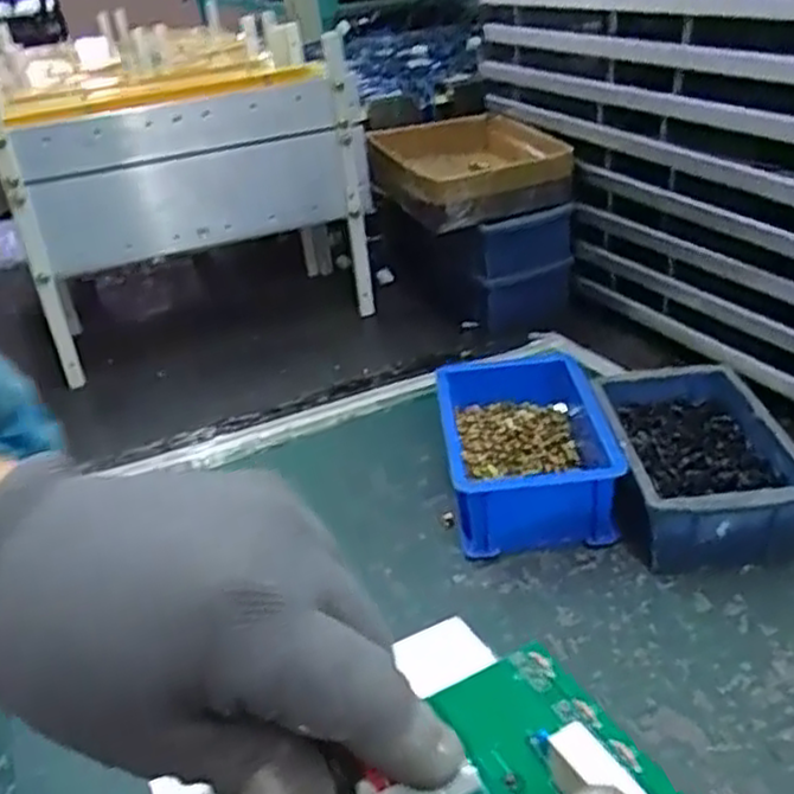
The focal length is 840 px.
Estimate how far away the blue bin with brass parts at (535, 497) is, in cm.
54.3
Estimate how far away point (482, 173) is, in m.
0.758
